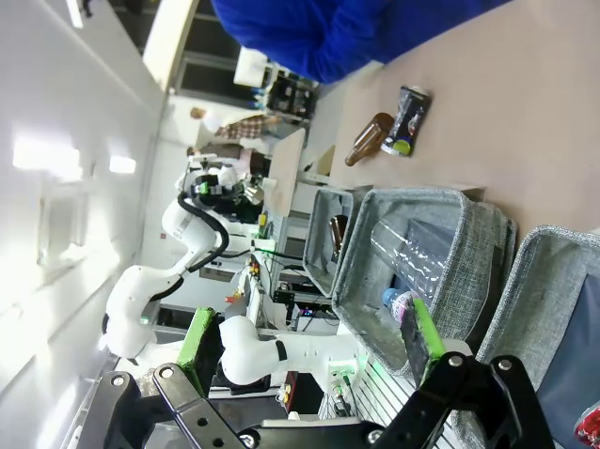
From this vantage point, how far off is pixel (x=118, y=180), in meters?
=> Somewhere near 3.550 m.
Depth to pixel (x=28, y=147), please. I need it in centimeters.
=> About 178.8 cm.
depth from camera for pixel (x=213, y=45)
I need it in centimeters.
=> Approximately 519.2 cm.
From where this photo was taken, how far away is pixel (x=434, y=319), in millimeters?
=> Approximately 331 mm.
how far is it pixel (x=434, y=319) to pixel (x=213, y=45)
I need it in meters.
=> Straight line: 6.028 m.
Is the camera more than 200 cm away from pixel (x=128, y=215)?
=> yes
